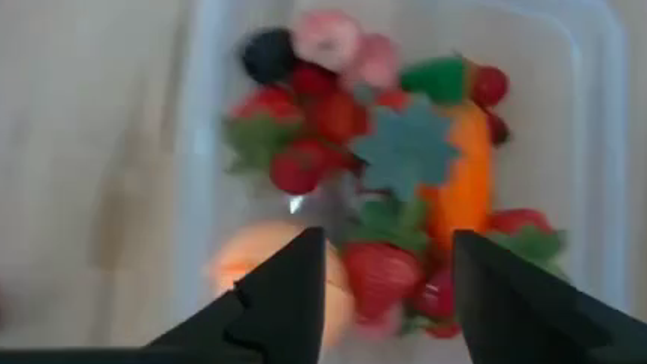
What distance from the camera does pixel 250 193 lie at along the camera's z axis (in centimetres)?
22.9

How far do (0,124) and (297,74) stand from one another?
0.406 ft

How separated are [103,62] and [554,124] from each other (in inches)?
9.48

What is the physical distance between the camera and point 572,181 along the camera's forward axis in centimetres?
27.9

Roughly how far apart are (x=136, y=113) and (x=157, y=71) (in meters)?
0.021

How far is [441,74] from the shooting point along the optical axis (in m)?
0.225

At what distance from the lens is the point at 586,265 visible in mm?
278

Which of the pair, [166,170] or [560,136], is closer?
[166,170]

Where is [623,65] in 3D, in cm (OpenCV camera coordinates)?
(18.9, -7.3, 29.4)

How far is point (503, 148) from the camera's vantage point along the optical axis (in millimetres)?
268

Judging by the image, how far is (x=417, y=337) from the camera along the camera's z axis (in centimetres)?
24.7

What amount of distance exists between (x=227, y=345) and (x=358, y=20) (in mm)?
217

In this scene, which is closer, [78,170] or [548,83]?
[78,170]

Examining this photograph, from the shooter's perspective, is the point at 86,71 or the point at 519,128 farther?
the point at 519,128

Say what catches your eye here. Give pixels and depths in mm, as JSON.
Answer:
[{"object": "orange carrot", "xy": [464, 190], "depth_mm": 214}]

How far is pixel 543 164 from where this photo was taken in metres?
0.274

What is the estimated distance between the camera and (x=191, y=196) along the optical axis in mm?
223

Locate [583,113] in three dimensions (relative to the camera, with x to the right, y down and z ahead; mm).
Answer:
(156, -41, 284)
